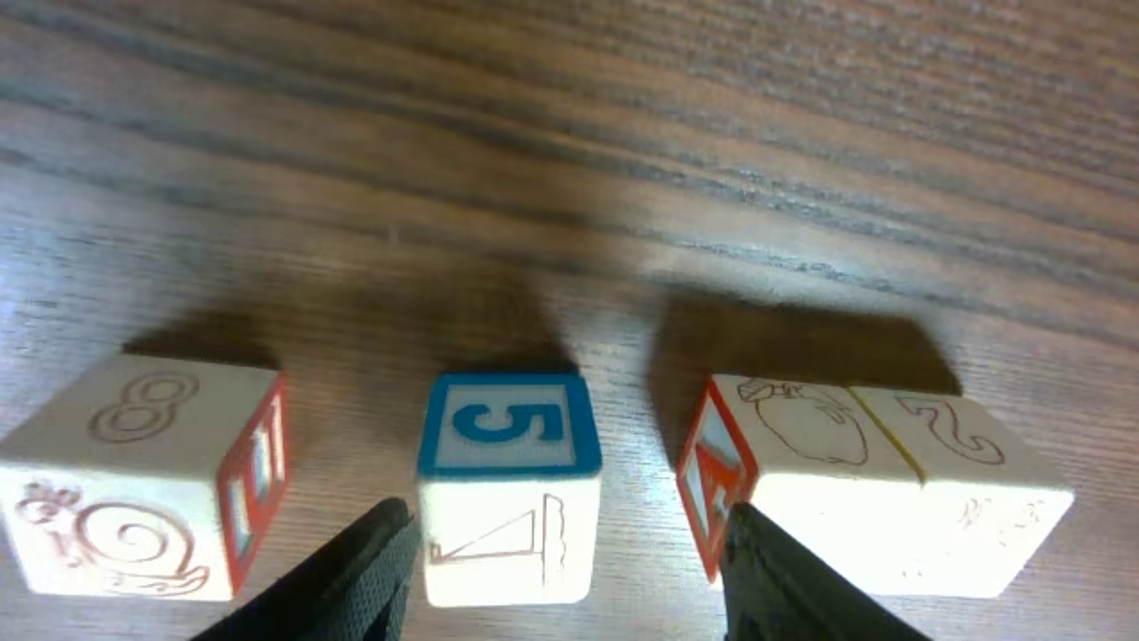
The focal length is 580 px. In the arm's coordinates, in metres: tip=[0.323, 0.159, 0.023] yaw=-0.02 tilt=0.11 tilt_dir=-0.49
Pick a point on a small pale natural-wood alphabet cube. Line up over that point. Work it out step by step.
Small pale natural-wood alphabet cube: at (145, 465)
Going straight down, the gripper lands at: (562, 528)
Gap right in the picture ≈ -0.062 m
Gap up in the picture ≈ 0.016 m
Picture right, in the arm's axes = (cos(yaw), sin(yaw)) = (cos(-0.02), sin(-0.02)) = (1.000, -0.020)
Picture up, in the arm's axes = (-sin(yaw), cos(yaw)) = (0.020, 1.000)
Move = gap right × picture right + gap up × picture up = -0.062 × (1.000, -0.020) + 0.016 × (0.020, 1.000) = (-0.062, 0.017) m
Goal = tip + move = (0.323, 0.159) + (-0.062, 0.017) = (0.261, 0.176) m
Length of the move = √((-0.062)² + 0.017²) = 0.064 m
Lined up already (within 0.02 m)? 0.064 ≥ 0.02, so no
